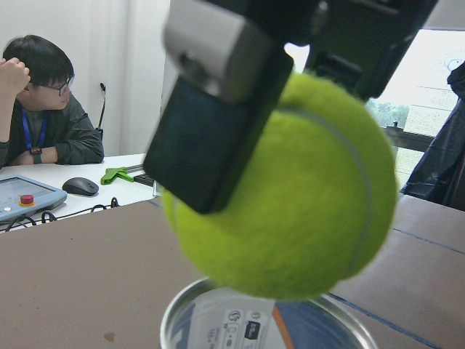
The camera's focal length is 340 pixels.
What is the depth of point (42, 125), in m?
1.268
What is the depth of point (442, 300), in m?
0.547
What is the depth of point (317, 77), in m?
0.130
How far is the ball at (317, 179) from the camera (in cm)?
10.4
